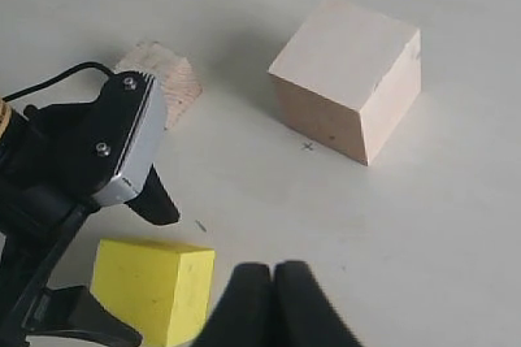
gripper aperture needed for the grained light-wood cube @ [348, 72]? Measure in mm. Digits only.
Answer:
108
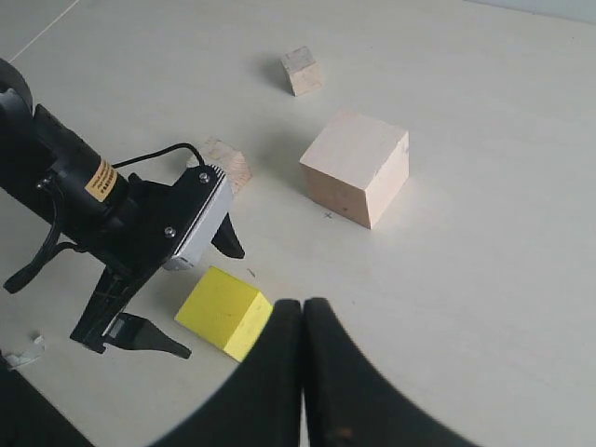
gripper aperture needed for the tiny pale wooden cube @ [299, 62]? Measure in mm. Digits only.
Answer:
40
